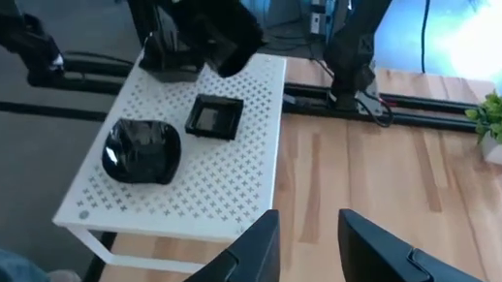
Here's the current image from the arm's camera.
Which way is the glossy dark mini shaped plate seen at x=142, y=143, left or right of the gripper jaws? Tell me briefly.
Answer: I'd say left.
Which way is the small black square mini plate seen at x=213, y=120, left or right of the gripper jaws? Tell me briefly.
Answer: I'd say left.
Project the fingertip-to-glossy dark mini shaped plate seen at x=142, y=143 vector onto the approach axis: how long is it? Tell me briefly.
Answer: Roughly 25.2cm.
What forward advance puts the fingertips level with the small black square mini plate seen at x=213, y=120? Tell me briefly.
Answer: Approx. 31.0cm.
